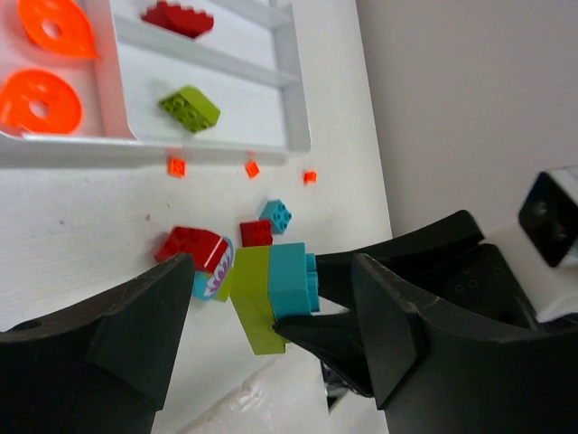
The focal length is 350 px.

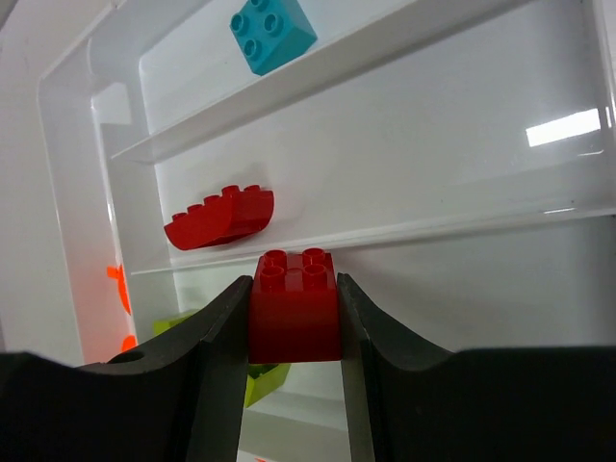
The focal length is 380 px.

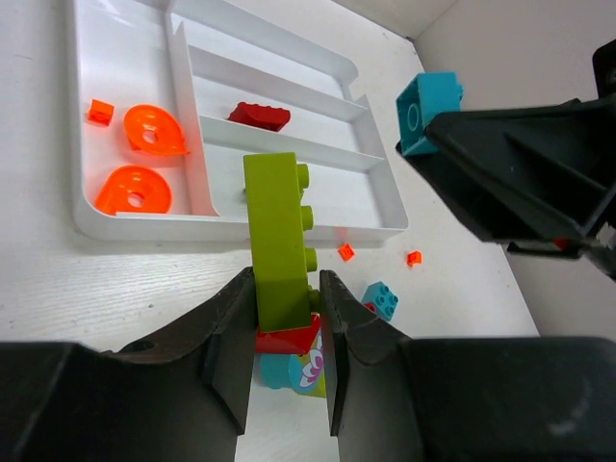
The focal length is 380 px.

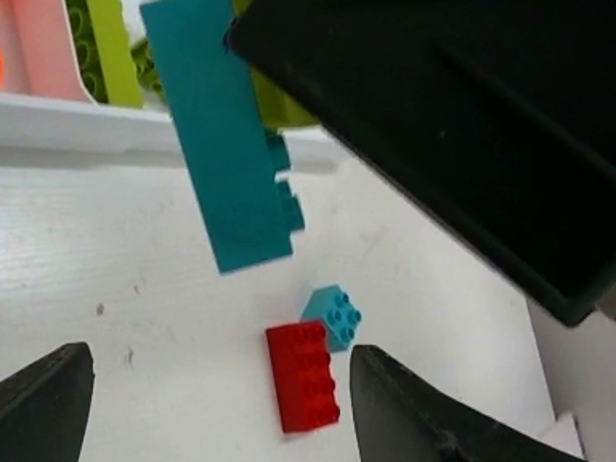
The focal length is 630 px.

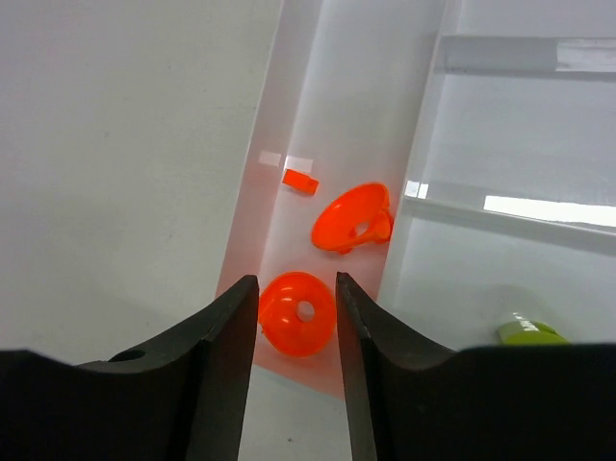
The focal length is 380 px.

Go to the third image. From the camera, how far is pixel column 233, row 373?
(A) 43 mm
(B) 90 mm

B

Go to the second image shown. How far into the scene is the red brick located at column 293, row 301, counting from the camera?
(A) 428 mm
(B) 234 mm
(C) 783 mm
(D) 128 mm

D

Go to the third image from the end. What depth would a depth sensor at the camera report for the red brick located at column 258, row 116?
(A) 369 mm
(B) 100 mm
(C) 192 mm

A

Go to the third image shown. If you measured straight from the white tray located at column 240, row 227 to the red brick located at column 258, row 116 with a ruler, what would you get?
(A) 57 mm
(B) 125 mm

B

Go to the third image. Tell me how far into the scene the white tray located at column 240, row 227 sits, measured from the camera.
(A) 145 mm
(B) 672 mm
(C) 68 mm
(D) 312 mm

D

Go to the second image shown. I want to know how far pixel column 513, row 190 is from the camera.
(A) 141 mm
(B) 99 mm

A

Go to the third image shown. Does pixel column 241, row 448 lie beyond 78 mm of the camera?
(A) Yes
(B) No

A

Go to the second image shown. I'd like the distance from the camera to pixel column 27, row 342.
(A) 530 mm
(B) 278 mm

A

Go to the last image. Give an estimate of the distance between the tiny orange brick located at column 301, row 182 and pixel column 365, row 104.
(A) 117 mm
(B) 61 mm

B

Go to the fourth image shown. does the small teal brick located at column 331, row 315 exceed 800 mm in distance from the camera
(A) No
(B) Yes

A

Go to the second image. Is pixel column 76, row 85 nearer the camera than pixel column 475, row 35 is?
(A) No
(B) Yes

A

